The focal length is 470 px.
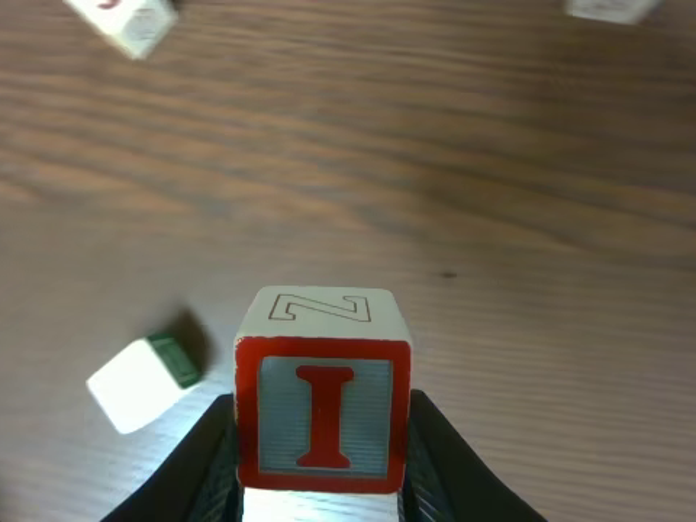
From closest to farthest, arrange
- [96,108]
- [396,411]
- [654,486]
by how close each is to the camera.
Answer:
[396,411] → [654,486] → [96,108]

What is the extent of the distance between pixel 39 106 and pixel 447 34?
0.216 m

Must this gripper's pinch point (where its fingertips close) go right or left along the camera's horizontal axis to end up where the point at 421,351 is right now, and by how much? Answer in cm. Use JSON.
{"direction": "right", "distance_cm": 4.1}

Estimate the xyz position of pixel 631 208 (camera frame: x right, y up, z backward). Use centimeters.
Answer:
(13.0, 2.4, -22.5)

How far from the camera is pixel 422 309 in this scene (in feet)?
0.737

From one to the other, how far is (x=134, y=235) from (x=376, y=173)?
126 millimetres

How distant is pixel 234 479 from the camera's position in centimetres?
8.5

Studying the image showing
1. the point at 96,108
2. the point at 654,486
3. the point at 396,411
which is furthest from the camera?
the point at 96,108

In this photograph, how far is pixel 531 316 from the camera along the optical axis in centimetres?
22.3

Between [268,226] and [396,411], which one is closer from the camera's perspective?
[396,411]

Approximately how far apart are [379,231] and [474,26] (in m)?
0.112

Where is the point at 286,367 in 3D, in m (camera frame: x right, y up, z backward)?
(-0.010, -0.018, -0.078)

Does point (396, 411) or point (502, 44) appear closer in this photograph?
point (396, 411)

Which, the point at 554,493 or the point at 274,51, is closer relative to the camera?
the point at 554,493

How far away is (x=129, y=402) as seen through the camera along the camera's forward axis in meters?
0.196

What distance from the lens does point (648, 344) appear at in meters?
0.220

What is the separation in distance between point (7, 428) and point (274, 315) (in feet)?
0.739

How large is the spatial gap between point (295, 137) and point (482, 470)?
19.4 cm

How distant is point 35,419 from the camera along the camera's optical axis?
8.92 inches

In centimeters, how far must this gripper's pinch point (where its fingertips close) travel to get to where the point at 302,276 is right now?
13.7

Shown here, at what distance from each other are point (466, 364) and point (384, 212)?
0.264 ft

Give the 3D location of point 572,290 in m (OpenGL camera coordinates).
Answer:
(0.102, -0.014, -0.223)

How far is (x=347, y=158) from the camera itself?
23.1cm

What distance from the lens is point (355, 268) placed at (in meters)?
0.227

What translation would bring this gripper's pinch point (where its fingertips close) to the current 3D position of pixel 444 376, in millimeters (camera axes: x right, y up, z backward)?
(52, -19, -127)

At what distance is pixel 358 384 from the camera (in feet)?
0.262

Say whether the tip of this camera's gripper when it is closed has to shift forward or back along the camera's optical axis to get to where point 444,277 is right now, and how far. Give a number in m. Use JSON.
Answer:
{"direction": "forward", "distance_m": 0.131}
